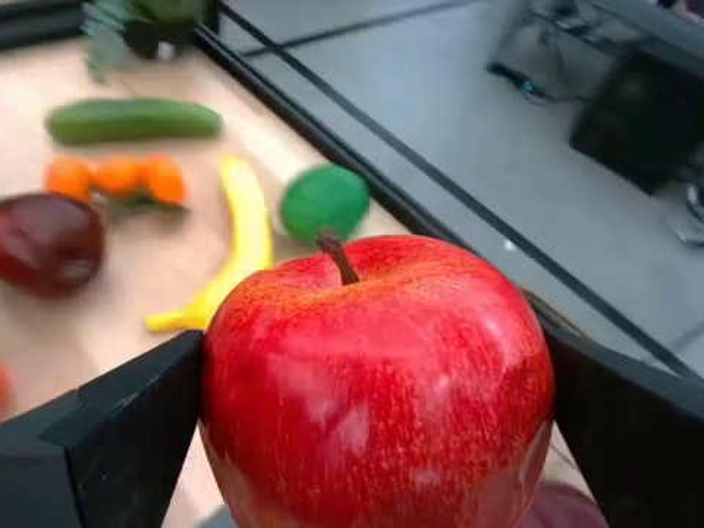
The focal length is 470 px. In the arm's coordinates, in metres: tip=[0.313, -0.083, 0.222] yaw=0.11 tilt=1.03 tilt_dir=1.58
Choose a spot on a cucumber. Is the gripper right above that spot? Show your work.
Cucumber: at (93, 119)
Spot straight below the gripper: (370, 346)
Error right in the image ≈ -0.200 m
Error up in the image ≈ 0.329 m
Image right, in the arm's axes = (cos(yaw), sin(yaw)) = (cos(0.11), sin(0.11)) = (0.994, 0.110)
Image up, in the arm's axes = (-sin(yaw), cos(yaw)) = (-0.110, 0.994)
Move = error right × image right + error up × image up = -0.200 × (0.994, 0.110) + 0.329 × (-0.110, 0.994) = (-0.235, 0.305) m
New position = tip + move = (0.313, -0.083) + (-0.235, 0.305) = (0.078, 0.222) m
Length of the move = √((-0.235)² + 0.305²) = 0.385 m
Lined up (within 0.02 m)? 0.385 ≥ 0.02, so no
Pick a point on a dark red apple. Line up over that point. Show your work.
Dark red apple: at (40, 229)
Spot straight below the gripper: (370, 346)
Error right in the image ≈ -0.177 m
Error up in the image ≈ 0.159 m
Image right, in the arm's axes = (cos(yaw), sin(yaw)) = (cos(0.11), sin(0.11)) = (0.994, 0.110)
Image up, in the arm's axes = (-sin(yaw), cos(yaw)) = (-0.110, 0.994)
Move = error right × image right + error up × image up = -0.177 × (0.994, 0.110) + 0.159 × (-0.110, 0.994) = (-0.193, 0.139) m
New position = tip + move = (0.313, -0.083) + (-0.193, 0.139) = (0.120, 0.056) m
Length of the move = √((-0.193)² + 0.139²) = 0.238 m
Lined up to begin with (within 0.02 m)? 0.238 ≥ 0.02, so no
